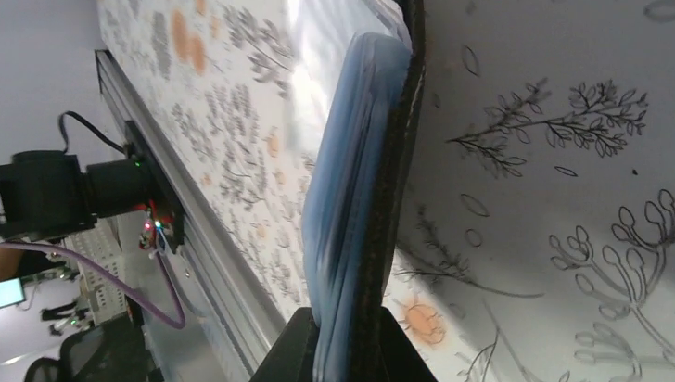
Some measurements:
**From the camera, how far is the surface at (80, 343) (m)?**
2.066 m

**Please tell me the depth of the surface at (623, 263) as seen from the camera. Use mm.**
98 mm

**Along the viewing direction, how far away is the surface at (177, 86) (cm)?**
35.0 cm

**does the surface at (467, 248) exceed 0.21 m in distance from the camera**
No

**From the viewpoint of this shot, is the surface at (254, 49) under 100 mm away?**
No

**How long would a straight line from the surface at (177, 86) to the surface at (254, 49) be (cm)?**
15.6 cm

